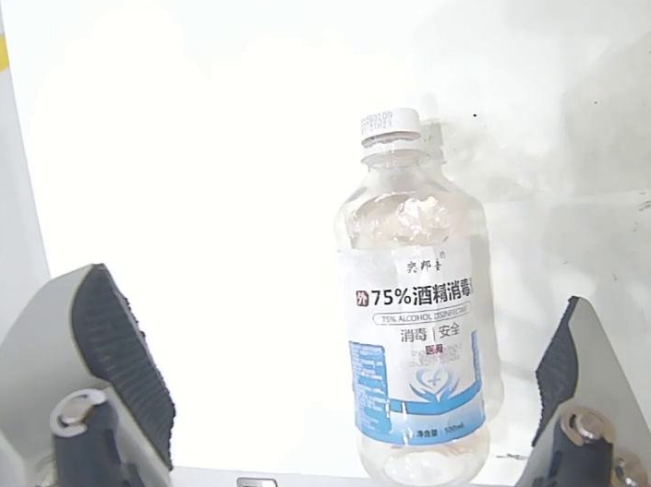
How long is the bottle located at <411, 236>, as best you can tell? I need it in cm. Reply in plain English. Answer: It's about 17.4 cm long.
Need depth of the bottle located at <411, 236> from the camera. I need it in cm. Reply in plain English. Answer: Depth: 19.1 cm.
